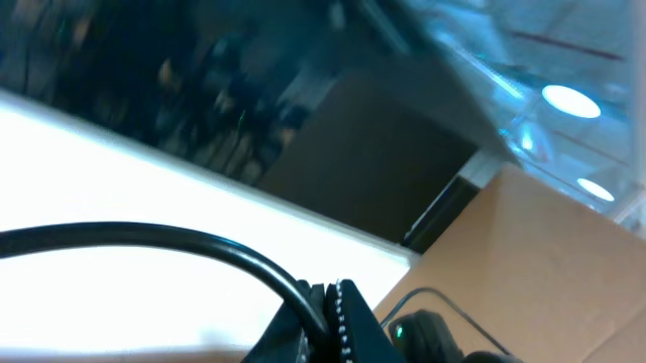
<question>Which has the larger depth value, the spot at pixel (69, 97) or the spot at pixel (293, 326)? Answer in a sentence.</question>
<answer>The spot at pixel (69, 97) is farther.</answer>
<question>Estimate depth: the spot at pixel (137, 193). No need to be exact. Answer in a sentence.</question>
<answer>That's 46 cm.</answer>
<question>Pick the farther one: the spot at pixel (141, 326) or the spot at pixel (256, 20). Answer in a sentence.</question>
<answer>The spot at pixel (141, 326) is more distant.</answer>
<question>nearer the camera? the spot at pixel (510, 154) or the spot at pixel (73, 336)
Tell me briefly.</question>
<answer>The spot at pixel (73, 336), I think.</answer>
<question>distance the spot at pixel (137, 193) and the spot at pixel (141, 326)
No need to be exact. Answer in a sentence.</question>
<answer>I get 30 cm.</answer>
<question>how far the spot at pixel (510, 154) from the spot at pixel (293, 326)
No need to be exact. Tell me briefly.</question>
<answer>Somewhere around 107 cm.</answer>
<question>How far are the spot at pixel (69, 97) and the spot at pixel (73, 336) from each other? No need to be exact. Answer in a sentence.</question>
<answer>They're about 39 cm apart.</answer>
